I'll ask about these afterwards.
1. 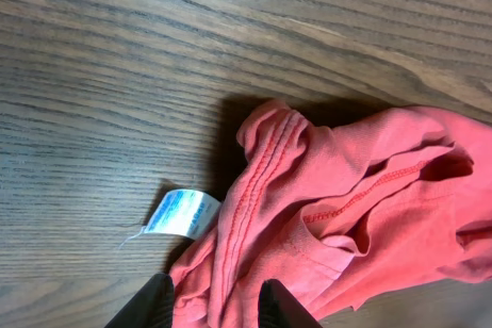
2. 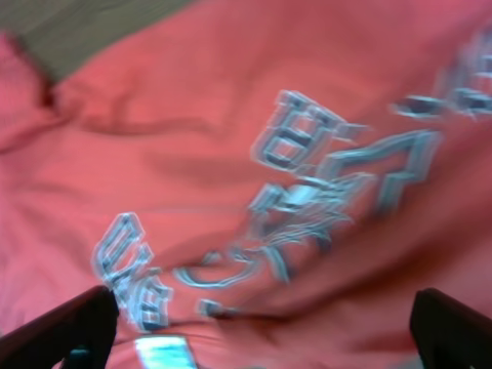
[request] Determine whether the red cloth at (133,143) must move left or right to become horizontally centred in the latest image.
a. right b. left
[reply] a.
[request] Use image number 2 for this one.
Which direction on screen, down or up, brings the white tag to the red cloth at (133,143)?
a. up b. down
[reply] a.
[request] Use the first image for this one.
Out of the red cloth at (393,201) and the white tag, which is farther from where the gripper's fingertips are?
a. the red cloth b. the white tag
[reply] a.
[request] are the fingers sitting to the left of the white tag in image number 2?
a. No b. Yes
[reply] a.
